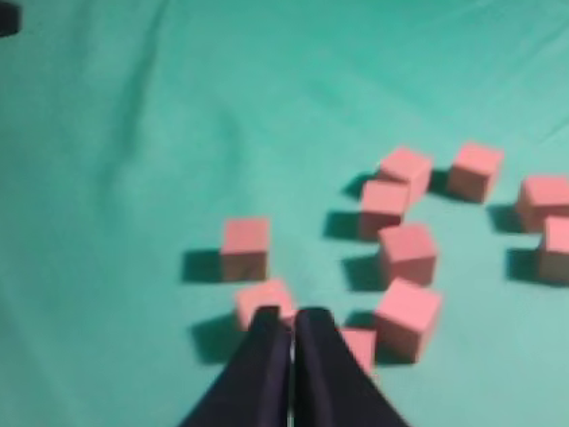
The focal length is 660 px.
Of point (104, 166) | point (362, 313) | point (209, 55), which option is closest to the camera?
point (362, 313)

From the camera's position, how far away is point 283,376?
97 mm

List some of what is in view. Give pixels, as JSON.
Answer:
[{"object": "cube", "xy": [262, 299]}]

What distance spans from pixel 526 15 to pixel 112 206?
512mm

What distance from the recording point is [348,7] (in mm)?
773

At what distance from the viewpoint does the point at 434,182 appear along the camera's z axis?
0.520m

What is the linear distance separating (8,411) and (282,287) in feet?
0.554

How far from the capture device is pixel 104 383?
0.398m

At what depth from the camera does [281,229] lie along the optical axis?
488 mm

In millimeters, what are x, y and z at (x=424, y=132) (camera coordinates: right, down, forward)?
(122, -71, 572)

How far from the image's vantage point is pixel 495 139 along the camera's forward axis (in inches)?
22.01

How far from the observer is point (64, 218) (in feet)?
1.673

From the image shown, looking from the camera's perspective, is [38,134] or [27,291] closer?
[27,291]

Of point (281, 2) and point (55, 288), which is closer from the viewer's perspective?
point (55, 288)

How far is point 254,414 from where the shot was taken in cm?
8.3

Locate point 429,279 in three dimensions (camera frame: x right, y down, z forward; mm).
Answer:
(95, 43, 438)

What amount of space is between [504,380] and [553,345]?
4.2 cm

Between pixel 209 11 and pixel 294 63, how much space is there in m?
0.172
